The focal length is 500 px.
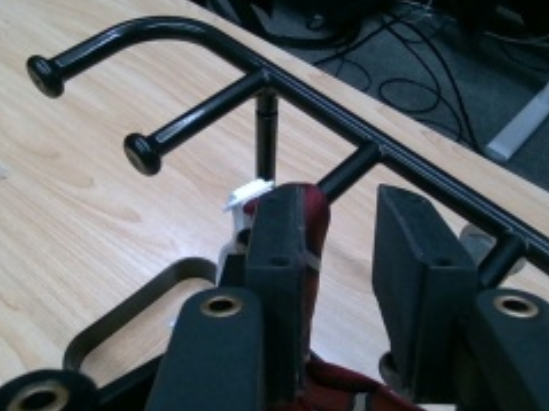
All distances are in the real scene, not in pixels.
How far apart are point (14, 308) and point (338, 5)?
1.49 meters

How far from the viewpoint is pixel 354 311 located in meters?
0.32

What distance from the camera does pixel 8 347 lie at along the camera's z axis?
0.955 ft

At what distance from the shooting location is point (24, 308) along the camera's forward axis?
307 mm

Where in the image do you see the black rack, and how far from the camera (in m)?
(410,171), 0.136 m

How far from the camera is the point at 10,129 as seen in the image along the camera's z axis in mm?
405

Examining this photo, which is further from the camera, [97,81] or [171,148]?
[97,81]

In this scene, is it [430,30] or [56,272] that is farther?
[430,30]

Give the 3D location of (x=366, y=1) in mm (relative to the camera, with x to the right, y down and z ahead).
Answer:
(306, -679, 1650)

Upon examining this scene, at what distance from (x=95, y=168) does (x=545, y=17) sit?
1779mm

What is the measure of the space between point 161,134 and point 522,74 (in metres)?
1.77

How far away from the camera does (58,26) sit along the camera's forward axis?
1.648 ft

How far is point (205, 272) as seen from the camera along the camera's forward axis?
1.022 feet

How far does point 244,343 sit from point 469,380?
3.5 cm

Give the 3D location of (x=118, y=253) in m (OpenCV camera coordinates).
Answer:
(-0.103, 0.032, 0.337)

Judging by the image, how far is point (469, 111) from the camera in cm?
149.1

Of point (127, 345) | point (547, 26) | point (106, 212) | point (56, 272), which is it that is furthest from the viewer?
point (547, 26)

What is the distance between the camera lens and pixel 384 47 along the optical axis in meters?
1.67
